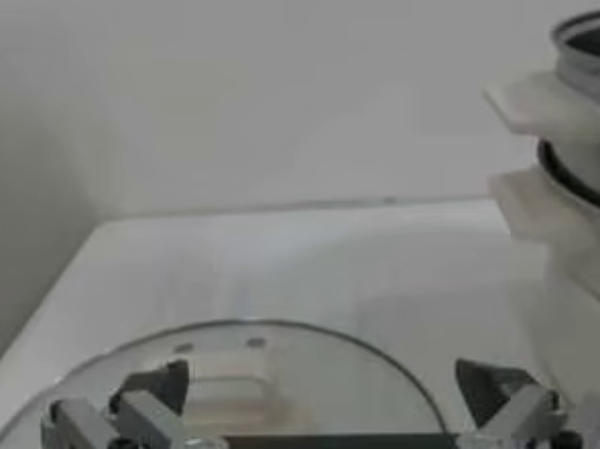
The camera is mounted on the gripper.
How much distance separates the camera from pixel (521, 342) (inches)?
The camera is 19.2 inches from pixel (521, 342).

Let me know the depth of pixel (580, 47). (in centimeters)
I'd say 42.1 centimeters.

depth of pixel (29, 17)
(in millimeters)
It's about 648 millimeters away.

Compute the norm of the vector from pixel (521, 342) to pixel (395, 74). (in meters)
0.303 meters or so.

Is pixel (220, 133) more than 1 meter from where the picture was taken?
no

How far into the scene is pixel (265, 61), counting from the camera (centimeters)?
Somewhere near 66.4 centimeters.

